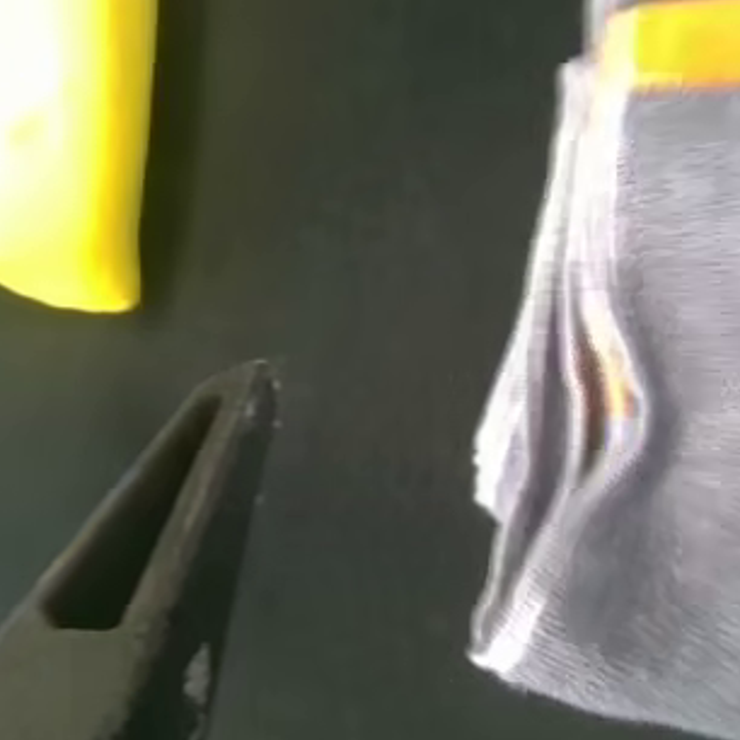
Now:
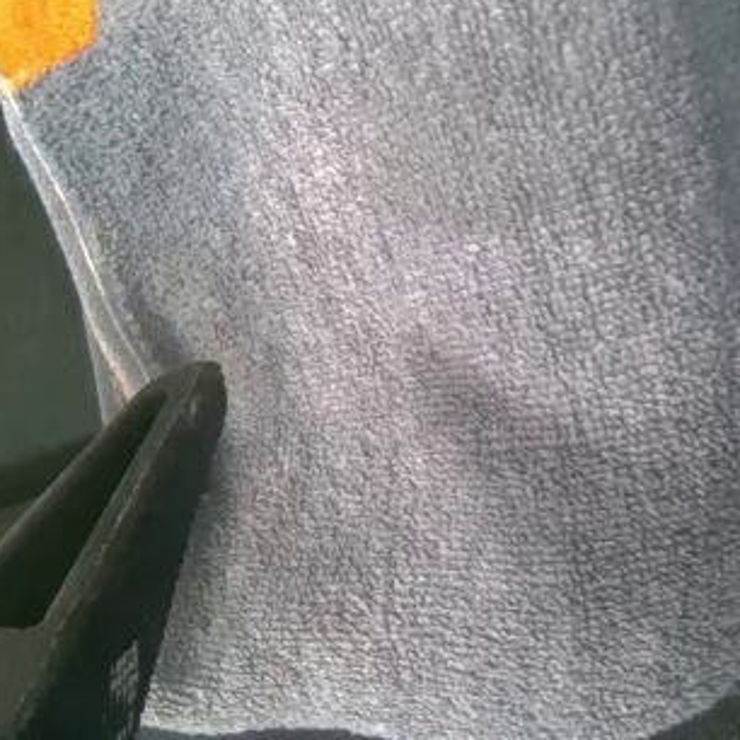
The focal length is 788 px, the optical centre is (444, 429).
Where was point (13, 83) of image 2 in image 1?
[637, 80]
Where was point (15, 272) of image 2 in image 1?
[355, 218]
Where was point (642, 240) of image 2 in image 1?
out of view
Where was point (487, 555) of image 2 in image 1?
out of view
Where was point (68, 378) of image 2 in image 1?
[363, 334]
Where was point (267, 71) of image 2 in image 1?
out of view
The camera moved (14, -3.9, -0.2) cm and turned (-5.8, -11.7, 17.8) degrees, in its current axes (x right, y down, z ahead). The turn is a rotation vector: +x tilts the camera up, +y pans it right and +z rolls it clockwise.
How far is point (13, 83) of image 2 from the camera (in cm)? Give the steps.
In image 1: (637, 80)
Lens distortion: small
Corrected for the turn = (637, 80) rotated by (5.8, 11.7, -17.8) degrees = (685, -120)
Shift in x = 685 - 13 = 672 px
Pixels from centre = 685 - 444 = 241 px
Depth = (focal length * move right - pixels from centre * move ahead) / shift = (788 * 14 - 241 * (-0.2)) / 672 = (11032 - (-48.2)) / 672 = 11080.2 / 672 = 16.5 cm
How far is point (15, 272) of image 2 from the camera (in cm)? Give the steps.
In image 1: (355, 218)
Lens distortion: small
Corrected for the turn = (355, 218) rotated by (5.8, 11.7, -17.8) degrees = (440, 147)
Shift in x = 440 - 15 = 425 px
Pixels from centre = 440 - 444 = -4 px
Depth = (focal length * move right - pixels from centre * move ahead) / shift = (788 * 14 - (-4) * (-0.2)) / 425 = (11032 - 0.8) / 425 = 11031.2 / 425 = 26.0 cm
